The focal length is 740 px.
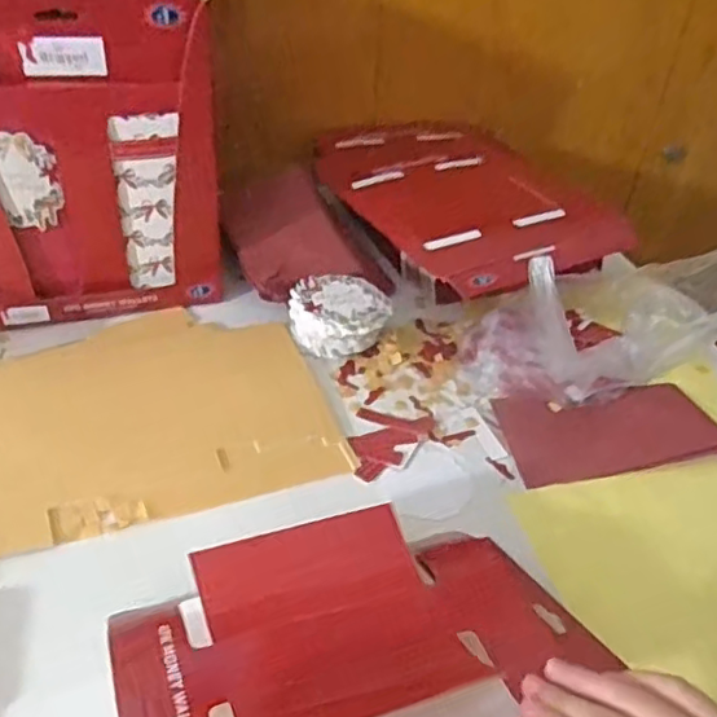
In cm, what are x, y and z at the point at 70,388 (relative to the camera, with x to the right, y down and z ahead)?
(-22.6, 3.0, 58.4)

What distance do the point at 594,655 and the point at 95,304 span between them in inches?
19.99

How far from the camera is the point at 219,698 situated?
340mm

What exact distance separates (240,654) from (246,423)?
0.765 feet

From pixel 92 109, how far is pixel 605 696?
528 millimetres

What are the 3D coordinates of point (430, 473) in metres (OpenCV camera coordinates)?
(0.055, 0.092, 0.555)

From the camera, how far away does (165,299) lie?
697 mm

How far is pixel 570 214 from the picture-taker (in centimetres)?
75.4

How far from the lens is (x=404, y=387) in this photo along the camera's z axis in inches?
24.86

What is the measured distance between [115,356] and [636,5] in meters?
0.770

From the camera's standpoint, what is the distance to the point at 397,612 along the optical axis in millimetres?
393

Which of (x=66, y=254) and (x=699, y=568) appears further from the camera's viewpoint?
(x=66, y=254)

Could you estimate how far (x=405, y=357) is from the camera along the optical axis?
667 mm

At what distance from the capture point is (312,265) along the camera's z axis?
26.47 inches

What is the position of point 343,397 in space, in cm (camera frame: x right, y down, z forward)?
(-1.2, 3.9, 61.6)

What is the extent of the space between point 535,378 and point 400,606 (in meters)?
0.270

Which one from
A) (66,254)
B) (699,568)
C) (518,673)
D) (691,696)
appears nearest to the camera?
(691,696)

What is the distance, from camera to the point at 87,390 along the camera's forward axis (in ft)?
1.918

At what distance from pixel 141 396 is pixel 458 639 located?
329mm

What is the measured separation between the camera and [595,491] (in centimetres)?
54.5

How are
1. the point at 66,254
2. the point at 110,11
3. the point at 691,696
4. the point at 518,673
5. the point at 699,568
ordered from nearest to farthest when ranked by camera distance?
the point at 691,696 < the point at 518,673 < the point at 699,568 < the point at 110,11 < the point at 66,254

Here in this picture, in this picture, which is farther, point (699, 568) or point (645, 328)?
point (645, 328)

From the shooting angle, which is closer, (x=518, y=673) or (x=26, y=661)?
(x=518, y=673)
